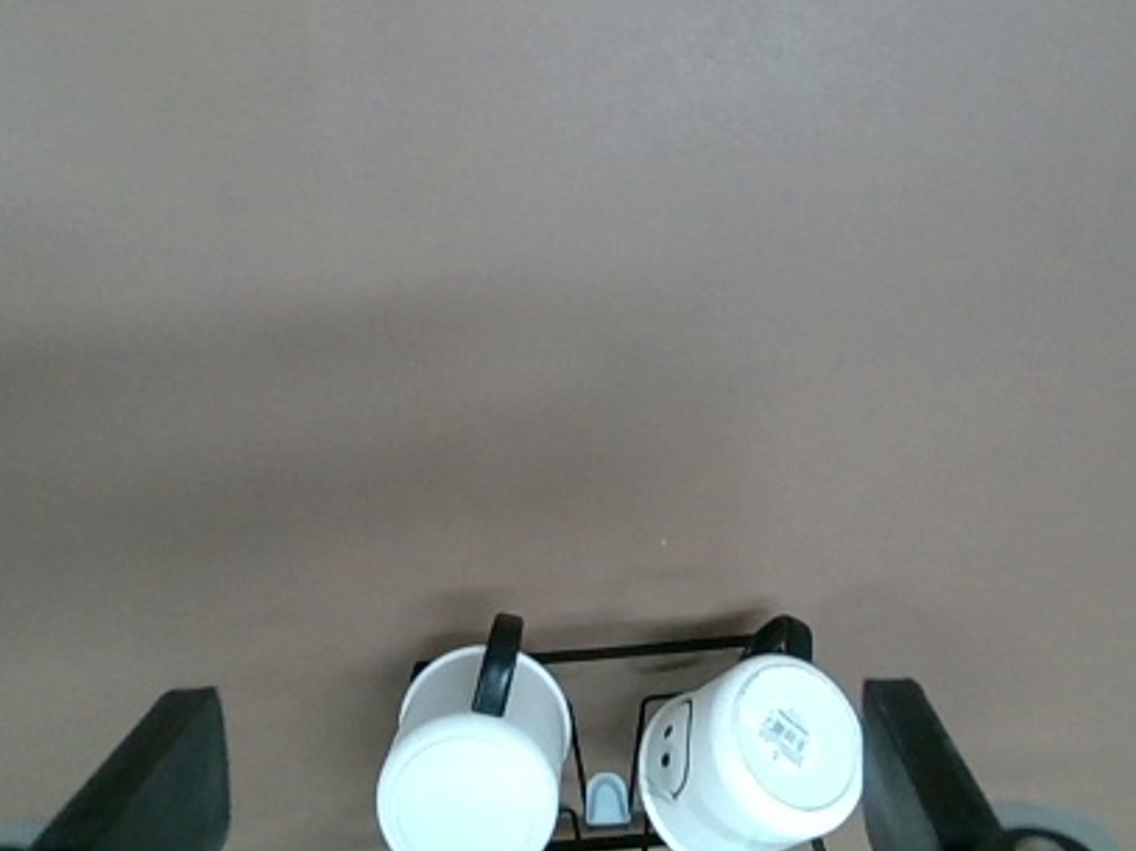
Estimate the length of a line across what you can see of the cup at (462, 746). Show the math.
True size: about 8.3 cm
Edge pixels: (400, 728), (560, 776)
Size in the image = sqrt((560 - 400)^2 + (776 - 728)^2) = 167 px
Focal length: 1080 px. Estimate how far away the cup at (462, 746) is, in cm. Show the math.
Distance from the camera = focal length * true size / size in the image = 1080 * 8.3 / 167 = 53.7 cm
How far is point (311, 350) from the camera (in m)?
0.624
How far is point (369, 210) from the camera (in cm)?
61.2
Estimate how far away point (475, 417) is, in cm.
63.3
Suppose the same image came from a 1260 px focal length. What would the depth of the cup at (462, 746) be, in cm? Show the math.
Distance from the camera = focal length * true size / size in the image = 1260 * 8.3 / 167 = 62.6 cm
